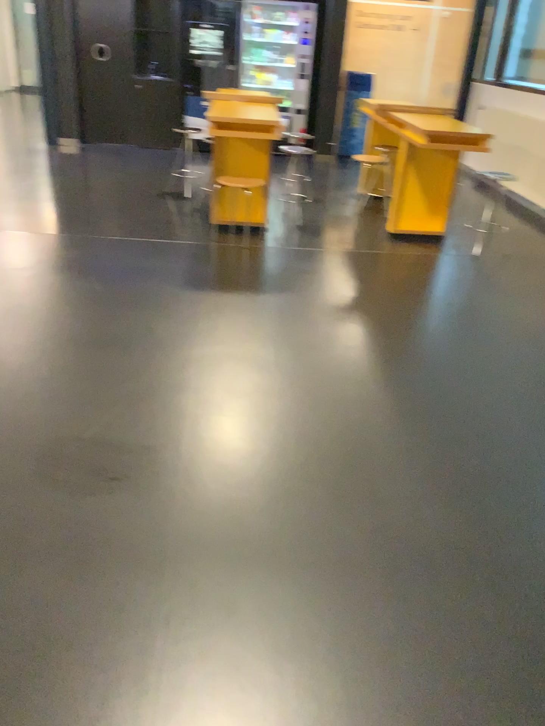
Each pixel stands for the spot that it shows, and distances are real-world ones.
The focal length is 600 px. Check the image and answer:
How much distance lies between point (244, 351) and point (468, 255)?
97.4 inches

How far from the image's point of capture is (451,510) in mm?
2057

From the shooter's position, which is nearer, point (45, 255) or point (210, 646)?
point (210, 646)

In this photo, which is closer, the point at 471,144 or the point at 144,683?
the point at 144,683

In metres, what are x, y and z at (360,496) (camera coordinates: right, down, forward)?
(0.31, 0.49, 2.09)

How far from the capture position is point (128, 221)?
193 inches

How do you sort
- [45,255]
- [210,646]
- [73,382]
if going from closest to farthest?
[210,646], [73,382], [45,255]

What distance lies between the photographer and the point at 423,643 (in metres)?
1.58

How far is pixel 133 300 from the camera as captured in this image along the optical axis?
347 centimetres

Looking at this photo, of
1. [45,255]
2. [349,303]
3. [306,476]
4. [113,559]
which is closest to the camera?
[113,559]

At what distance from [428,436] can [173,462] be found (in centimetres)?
103

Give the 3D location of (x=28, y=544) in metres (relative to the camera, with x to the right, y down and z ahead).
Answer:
(-0.72, 0.56, 1.79)

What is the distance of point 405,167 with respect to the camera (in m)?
4.85

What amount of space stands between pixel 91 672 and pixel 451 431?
164cm

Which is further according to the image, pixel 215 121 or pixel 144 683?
pixel 215 121

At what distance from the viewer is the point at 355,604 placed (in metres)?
1.68

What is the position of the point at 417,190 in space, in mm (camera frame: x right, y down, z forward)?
(1176, -1332, 4863)

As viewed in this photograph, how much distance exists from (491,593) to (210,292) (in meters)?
2.42

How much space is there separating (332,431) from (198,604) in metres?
0.99

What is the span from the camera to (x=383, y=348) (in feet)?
10.3

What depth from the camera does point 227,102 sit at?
4.52 metres

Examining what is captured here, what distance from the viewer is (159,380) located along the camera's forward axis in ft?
8.84

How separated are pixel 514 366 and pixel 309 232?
7.60 ft
